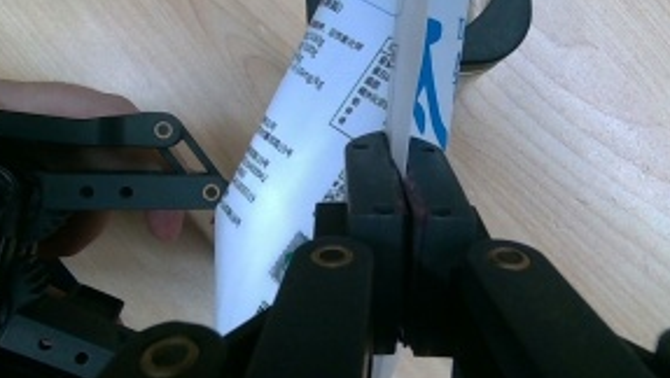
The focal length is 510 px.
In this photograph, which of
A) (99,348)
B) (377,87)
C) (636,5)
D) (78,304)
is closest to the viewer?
(377,87)

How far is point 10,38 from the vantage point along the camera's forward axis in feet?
0.846

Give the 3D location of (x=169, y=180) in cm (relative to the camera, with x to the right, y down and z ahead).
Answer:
(-4.7, -0.3, 14.5)

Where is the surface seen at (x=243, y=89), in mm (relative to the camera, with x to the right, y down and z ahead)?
(-45, -49, 249)

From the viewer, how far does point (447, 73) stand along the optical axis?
115mm

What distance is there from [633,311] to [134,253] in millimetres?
243

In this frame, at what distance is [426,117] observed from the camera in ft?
0.377

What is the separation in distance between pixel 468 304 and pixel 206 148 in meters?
0.200

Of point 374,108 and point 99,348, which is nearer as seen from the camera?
point 374,108

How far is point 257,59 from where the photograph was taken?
0.812 ft

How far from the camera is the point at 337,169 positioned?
131 mm

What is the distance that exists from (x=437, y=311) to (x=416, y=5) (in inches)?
2.20

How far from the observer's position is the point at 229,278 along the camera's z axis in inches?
5.47

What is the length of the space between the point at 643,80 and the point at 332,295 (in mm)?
231

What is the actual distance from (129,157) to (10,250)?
39mm

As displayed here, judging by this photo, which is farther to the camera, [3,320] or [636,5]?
[636,5]

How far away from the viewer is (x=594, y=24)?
234 millimetres

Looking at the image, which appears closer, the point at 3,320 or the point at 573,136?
the point at 3,320

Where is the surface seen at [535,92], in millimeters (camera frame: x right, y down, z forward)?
(96, -46, 237)

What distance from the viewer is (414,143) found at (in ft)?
0.361

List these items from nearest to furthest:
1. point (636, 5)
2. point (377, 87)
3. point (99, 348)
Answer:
1. point (377, 87)
2. point (99, 348)
3. point (636, 5)

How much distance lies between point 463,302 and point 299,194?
66mm

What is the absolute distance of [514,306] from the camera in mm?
64
